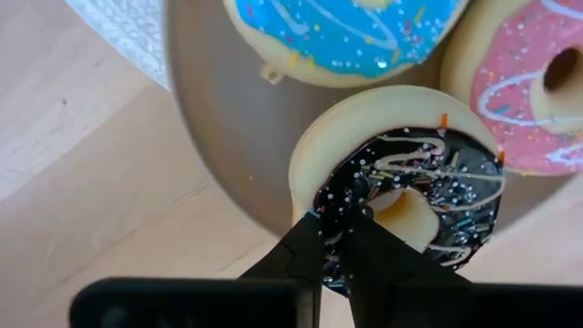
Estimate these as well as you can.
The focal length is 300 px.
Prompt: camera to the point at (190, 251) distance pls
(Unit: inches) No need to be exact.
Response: 6 inches

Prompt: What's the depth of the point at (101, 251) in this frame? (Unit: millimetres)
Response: 150 millimetres

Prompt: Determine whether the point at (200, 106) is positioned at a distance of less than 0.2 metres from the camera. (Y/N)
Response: Y

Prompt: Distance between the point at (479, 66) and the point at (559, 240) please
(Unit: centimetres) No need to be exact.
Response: 15 centimetres

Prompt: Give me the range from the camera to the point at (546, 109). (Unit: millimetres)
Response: 106 millimetres

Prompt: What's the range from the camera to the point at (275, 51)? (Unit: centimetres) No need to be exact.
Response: 9 centimetres

